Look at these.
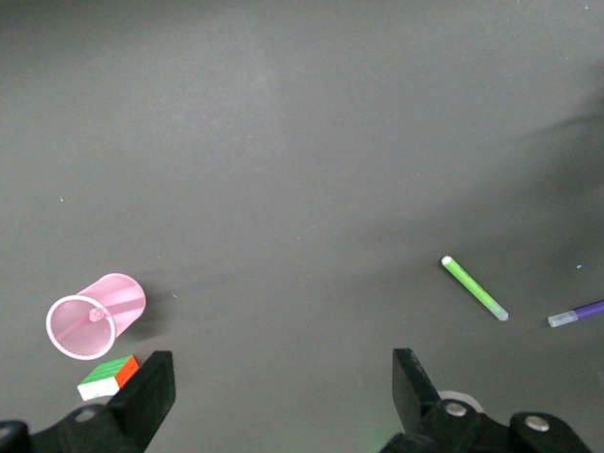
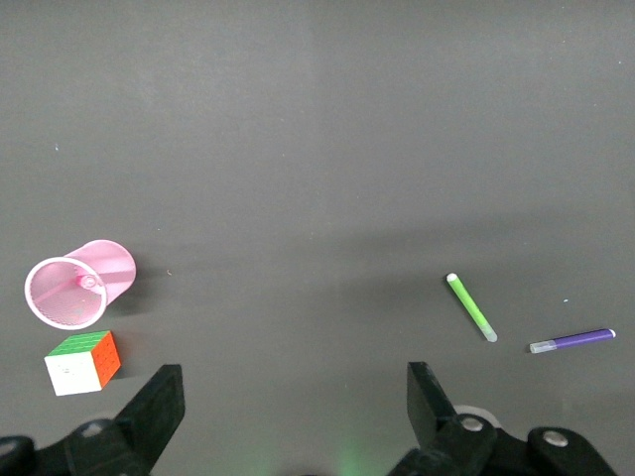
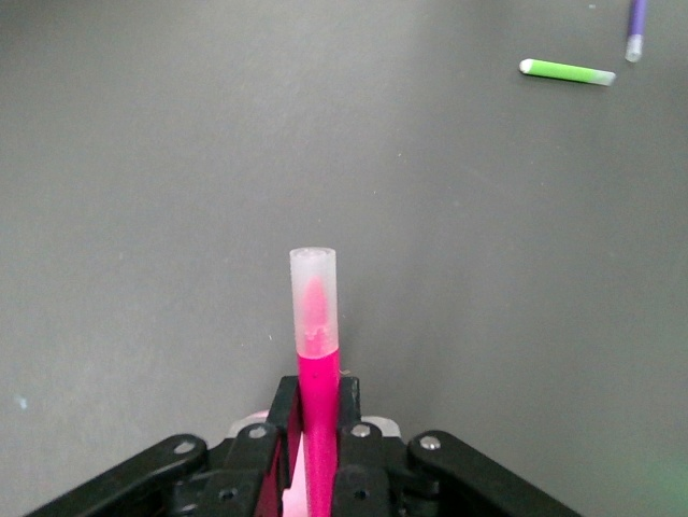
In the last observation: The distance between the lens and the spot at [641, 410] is 38.7 cm.
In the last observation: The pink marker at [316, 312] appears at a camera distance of 14.0 cm.
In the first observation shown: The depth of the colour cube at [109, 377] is 53.6 cm.
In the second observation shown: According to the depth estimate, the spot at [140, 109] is 48.2 cm from the camera.
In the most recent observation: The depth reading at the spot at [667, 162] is 50.4 cm.
